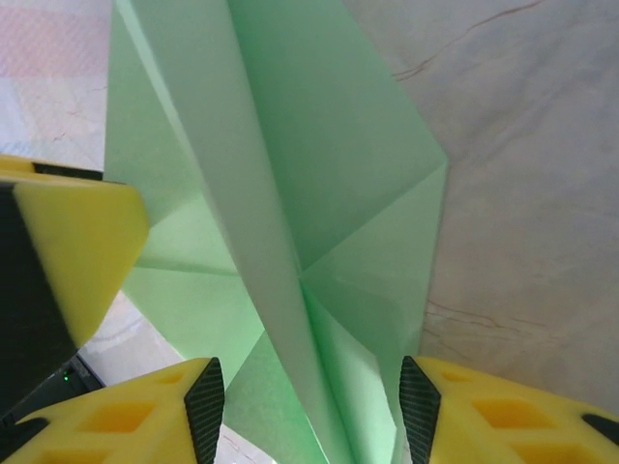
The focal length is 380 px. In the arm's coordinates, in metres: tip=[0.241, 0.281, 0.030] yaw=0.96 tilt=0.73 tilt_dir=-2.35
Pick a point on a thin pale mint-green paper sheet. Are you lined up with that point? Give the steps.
Thin pale mint-green paper sheet: at (284, 164)
Spot straight below the gripper: (353, 343)
Error right in the picture ≈ -0.024 m
Error up in the picture ≈ 0.047 m
Picture right, in the arm's axes = (cos(yaw), sin(yaw)) = (cos(0.96), sin(0.96)) = (0.574, 0.819)
Picture up, in the arm's axes = (-sin(yaw), cos(yaw)) = (-0.819, 0.574)
Move = error right × picture right + error up × picture up = -0.024 × (0.574, 0.819) + 0.047 × (-0.819, 0.574) = (-0.052, 0.007) m
Goal = tip + move = (0.241, 0.281) + (-0.052, 0.007) = (0.189, 0.288) m
Length of the move = √((-0.052)² + 0.007²) = 0.052 m
Lined up (within 0.02 m)? 0.052 ≥ 0.02, so no
